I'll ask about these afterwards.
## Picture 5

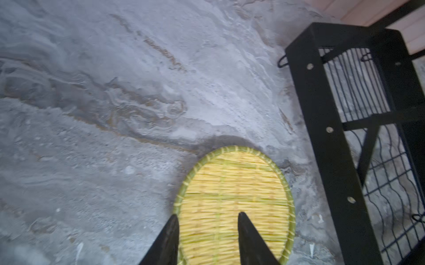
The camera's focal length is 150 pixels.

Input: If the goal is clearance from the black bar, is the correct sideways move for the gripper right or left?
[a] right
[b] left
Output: b
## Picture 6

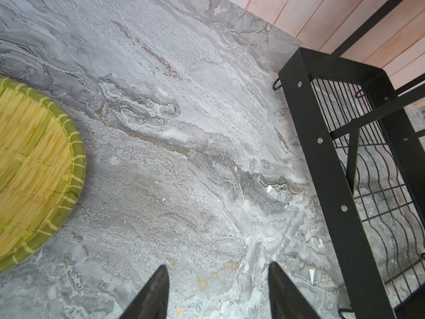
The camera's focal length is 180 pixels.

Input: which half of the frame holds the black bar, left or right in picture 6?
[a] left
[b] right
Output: b
